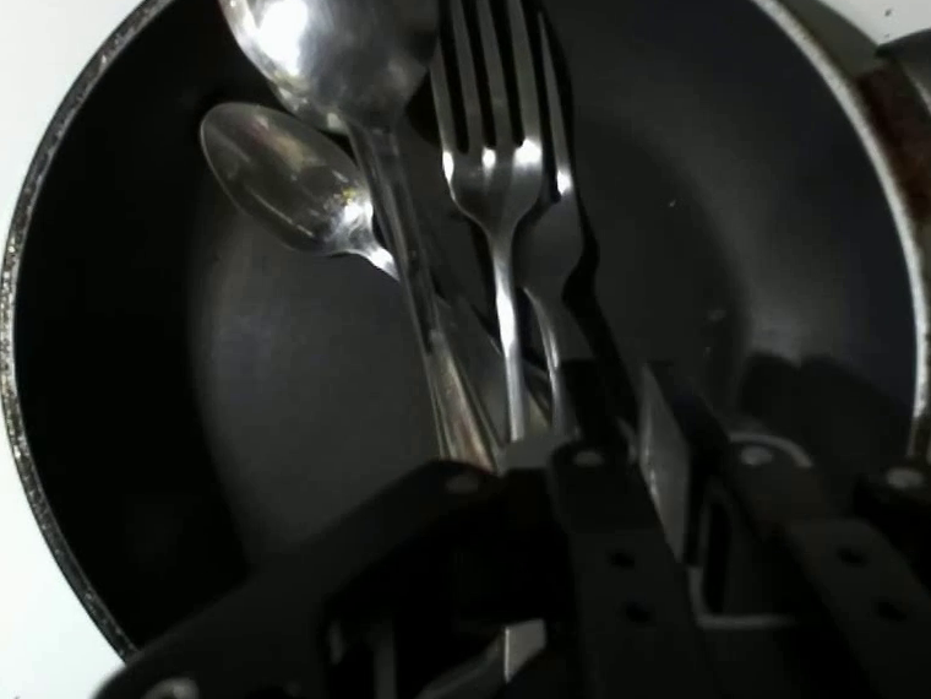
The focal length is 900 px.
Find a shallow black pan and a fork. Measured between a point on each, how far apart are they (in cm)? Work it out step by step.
Shallow black pan: pixel (216, 395), depth: about 23.4 cm
Fork: pixel (493, 171), depth: about 21.5 cm
Gap across the image: about 9.0 cm
Depth gap = 23.4 - 21.5 = 1.9 cm
Total distance = sqrt(gap across the image^2 + depth gap^2) = sqrt(9.0^2 + 1.9^2) = 9.2 cm
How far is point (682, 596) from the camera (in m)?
0.091
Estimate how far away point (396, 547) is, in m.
0.106
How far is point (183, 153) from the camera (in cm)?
21.8
